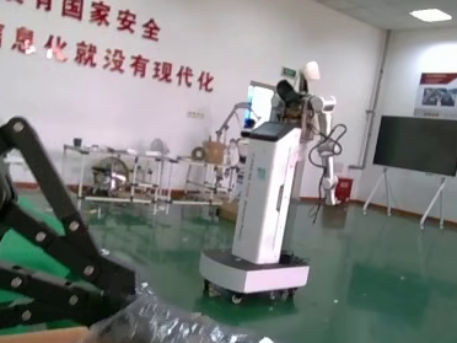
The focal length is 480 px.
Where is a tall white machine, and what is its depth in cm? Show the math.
Position in the image: (261, 266)
Endpoints: (245, 295), (316, 96)
Size in pixels = sqrt((316 - 245)**2 + (295 - 96)**2) = 211 px
Actual size ~ 136.2 cm
Depth = focal length * actual size / size in pixels = 480 * 136.2 / 211 = 309.8 cm
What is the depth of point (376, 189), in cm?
771.0
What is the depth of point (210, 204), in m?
6.11
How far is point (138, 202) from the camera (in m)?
5.78
